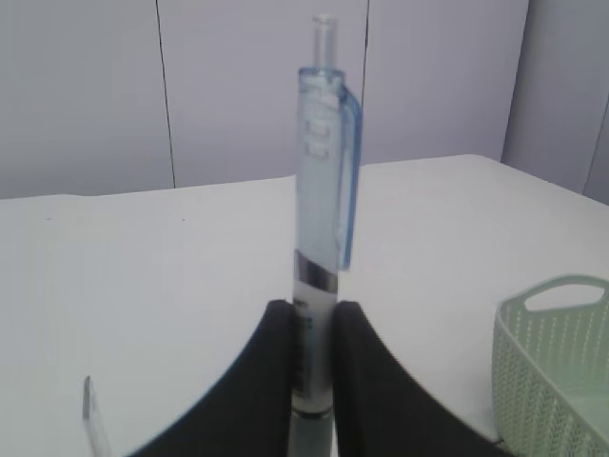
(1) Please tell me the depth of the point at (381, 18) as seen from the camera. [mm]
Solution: 852
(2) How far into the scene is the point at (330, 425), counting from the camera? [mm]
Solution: 126
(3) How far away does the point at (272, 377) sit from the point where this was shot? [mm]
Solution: 83
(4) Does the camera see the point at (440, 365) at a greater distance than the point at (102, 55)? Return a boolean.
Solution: false
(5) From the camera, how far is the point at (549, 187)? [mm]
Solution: 800
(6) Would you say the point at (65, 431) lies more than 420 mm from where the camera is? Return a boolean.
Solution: false
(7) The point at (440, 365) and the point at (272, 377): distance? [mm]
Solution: 343
